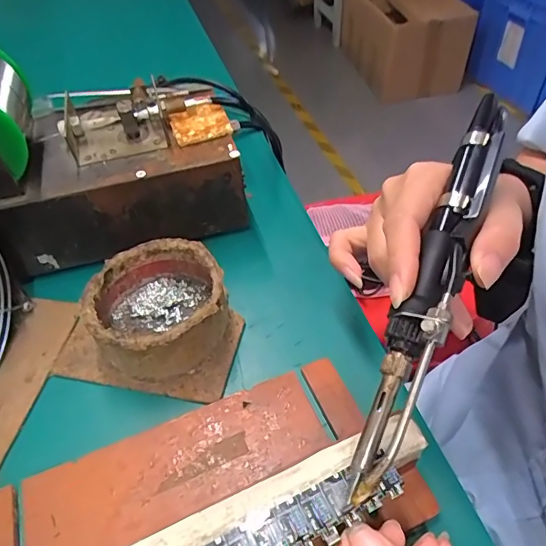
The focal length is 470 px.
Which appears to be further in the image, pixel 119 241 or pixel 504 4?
pixel 504 4

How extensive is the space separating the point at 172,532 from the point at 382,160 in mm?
2029

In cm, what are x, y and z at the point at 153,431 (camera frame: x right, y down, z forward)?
(-6.5, 8.7, 25.8)

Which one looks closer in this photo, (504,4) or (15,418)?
(15,418)

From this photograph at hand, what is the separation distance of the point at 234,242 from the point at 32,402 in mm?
174

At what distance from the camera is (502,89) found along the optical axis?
190.4 centimetres

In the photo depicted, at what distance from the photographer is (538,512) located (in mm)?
288

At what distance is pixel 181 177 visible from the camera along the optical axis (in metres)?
0.32

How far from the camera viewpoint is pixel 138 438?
25.6 cm

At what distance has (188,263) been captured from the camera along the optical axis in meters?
0.32

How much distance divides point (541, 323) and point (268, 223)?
205 millimetres

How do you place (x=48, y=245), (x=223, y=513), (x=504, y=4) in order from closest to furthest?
(x=223, y=513) < (x=48, y=245) < (x=504, y=4)

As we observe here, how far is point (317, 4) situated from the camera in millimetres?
2433

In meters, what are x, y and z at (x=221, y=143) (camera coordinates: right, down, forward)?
(-0.036, -0.091, 0.329)

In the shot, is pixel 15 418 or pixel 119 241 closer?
pixel 15 418

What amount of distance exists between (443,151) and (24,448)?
2120mm

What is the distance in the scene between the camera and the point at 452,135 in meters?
2.08

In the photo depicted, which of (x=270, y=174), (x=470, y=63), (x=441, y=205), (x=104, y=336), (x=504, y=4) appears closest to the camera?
(x=441, y=205)

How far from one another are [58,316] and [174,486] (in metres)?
0.15

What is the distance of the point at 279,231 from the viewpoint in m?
0.37

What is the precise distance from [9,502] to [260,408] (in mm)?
135

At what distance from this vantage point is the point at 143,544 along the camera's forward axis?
0.632ft

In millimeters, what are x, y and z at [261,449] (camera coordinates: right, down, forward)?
(-6, 93, 248)
